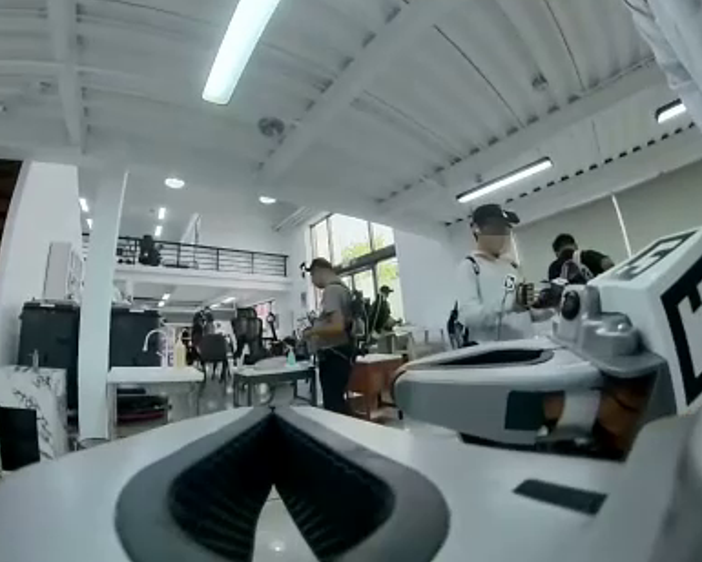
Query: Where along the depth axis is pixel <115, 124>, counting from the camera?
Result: 157.5 centimeters
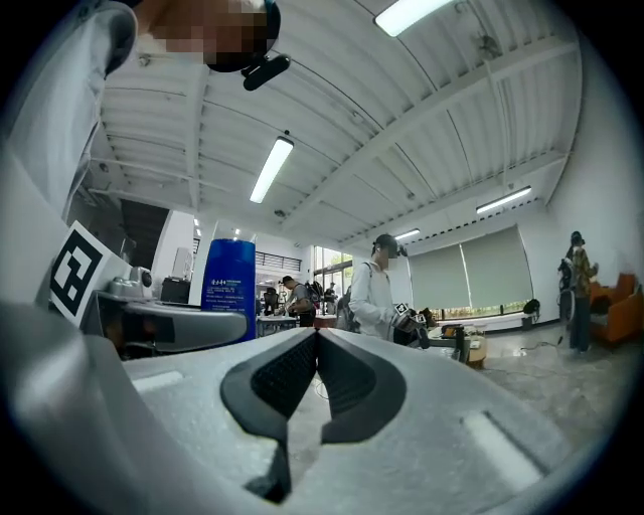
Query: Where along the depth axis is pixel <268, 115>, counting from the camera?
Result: 120.2 centimeters
